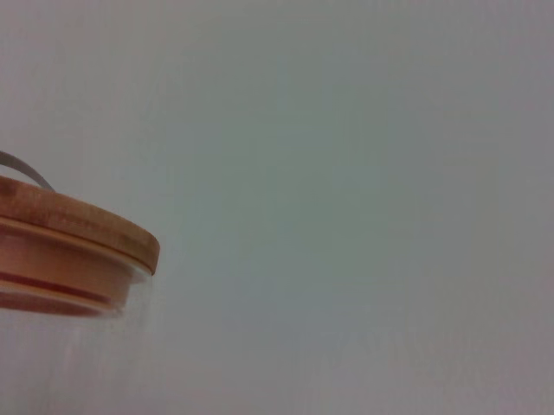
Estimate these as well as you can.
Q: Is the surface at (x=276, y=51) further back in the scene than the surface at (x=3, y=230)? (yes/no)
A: yes
